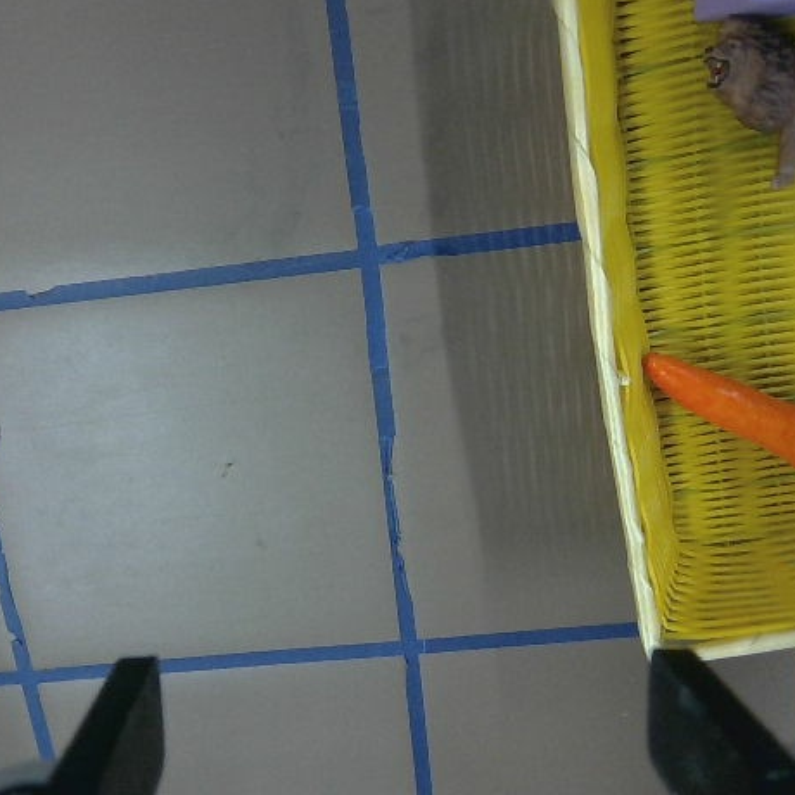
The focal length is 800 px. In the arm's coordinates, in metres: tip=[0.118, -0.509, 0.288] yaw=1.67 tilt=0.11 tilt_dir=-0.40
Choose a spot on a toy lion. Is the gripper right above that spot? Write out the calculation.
Toy lion: at (776, 85)
Where the gripper would land: (393, 383)
Gap right in the picture ≈ 0.171 m
Gap up in the picture ≈ 0.145 m
Picture right, in the arm's axes = (cos(yaw), sin(yaw)) = (cos(1.67), sin(1.67)) = (-0.099, 0.995)
Picture up, in the arm's axes = (-sin(yaw), cos(yaw)) = (-0.995, -0.099)
Move = gap right × picture right + gap up × picture up = 0.171 × (-0.099, 0.995) + 0.145 × (-0.995, -0.099) = (-0.161, 0.156) m
Goal = tip + move = (0.118, -0.509) + (-0.161, 0.156) = (-0.043, -0.353) m
Length of the move = √((-0.161)² + 0.156²) = 0.224 m
Lined up (within 0.02 m)? 0.224 ≥ 0.02, so no
